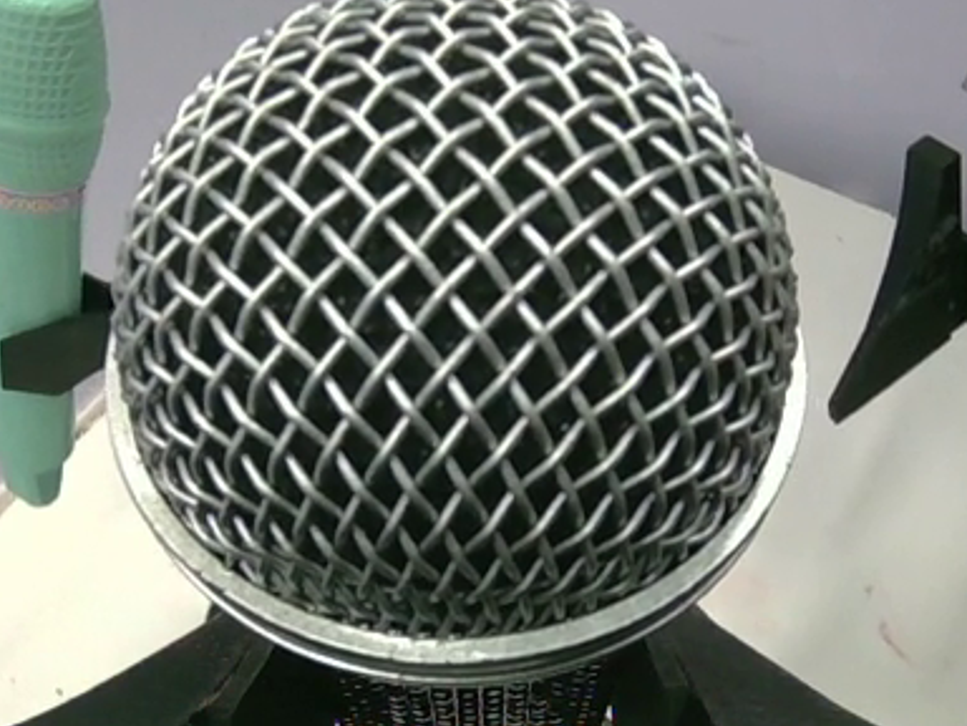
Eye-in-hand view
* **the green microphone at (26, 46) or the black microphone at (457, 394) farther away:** The green microphone
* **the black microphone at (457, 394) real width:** 5.8 cm
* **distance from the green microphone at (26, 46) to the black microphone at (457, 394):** 26.0 cm
